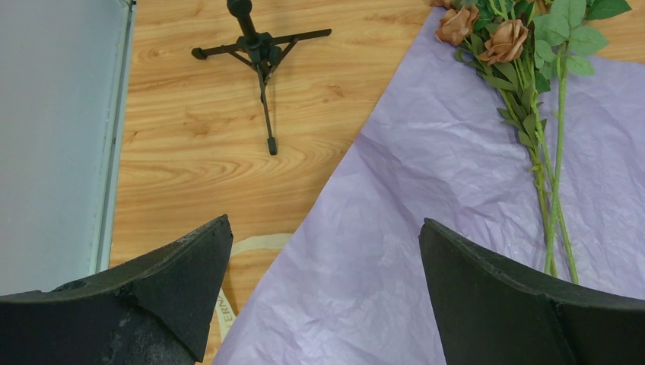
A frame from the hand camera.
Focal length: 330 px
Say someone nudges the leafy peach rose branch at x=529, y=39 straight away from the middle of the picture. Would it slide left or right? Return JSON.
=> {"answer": "right"}
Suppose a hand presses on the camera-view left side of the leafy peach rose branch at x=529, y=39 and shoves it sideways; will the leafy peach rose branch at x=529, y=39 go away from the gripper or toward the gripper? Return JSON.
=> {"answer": "away from the gripper"}
